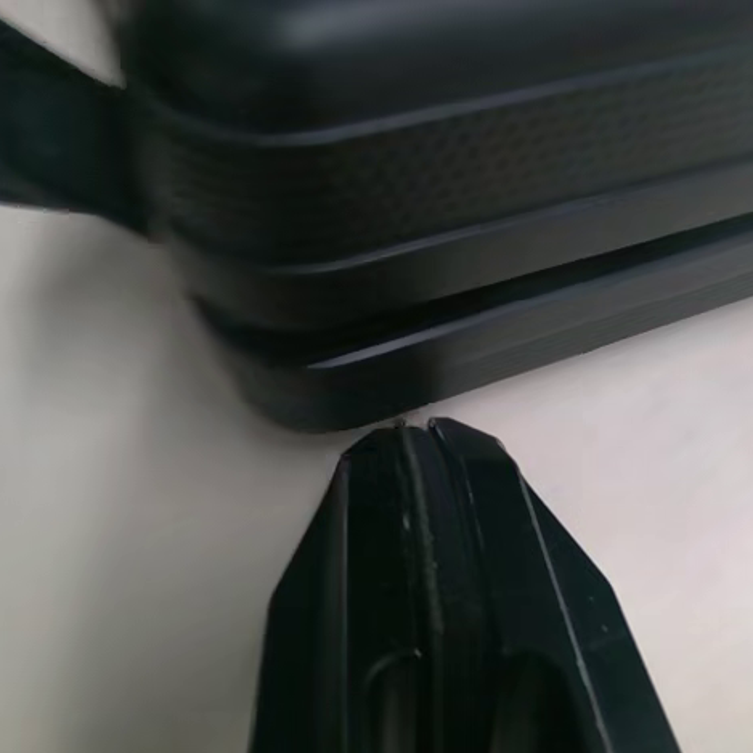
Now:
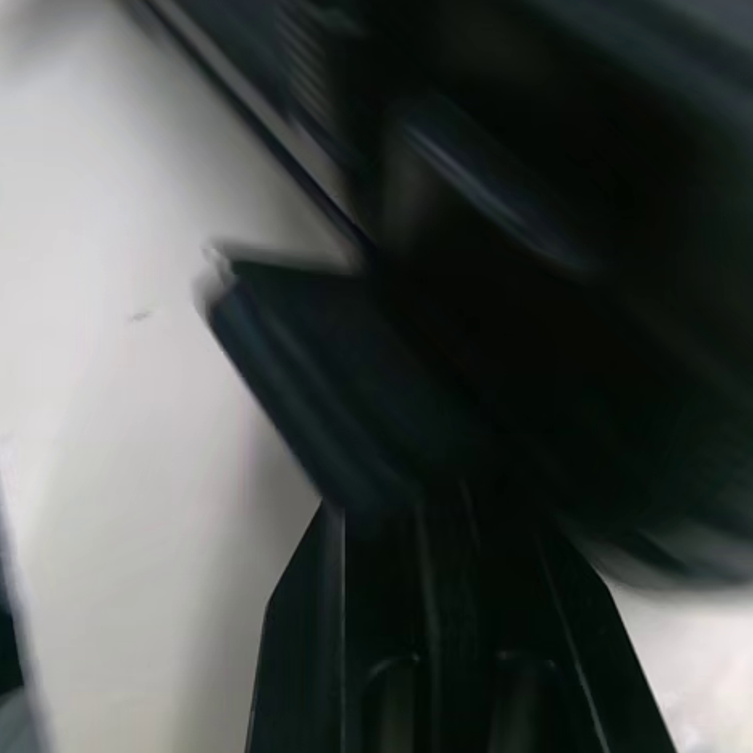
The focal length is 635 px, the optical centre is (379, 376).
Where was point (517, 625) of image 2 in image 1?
on the gripper
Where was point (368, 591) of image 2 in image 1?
on the gripper
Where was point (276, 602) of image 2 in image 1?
on the gripper
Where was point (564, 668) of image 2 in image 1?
on the gripper
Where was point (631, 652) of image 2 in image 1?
on the gripper
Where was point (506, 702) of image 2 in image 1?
on the gripper
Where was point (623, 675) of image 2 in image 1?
on the gripper
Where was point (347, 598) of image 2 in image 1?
on the gripper
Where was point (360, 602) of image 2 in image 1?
on the gripper
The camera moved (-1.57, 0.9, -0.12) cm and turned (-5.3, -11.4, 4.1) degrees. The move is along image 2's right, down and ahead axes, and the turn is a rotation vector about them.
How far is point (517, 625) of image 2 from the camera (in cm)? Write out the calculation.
Match in image 1: it moves with the camera, so can't triangulate
Depth by eye ≈ 6.2 cm
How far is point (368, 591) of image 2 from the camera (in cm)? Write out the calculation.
Match in image 1: it moves with the camera, so can't triangulate
Depth by eye ≈ 6.4 cm
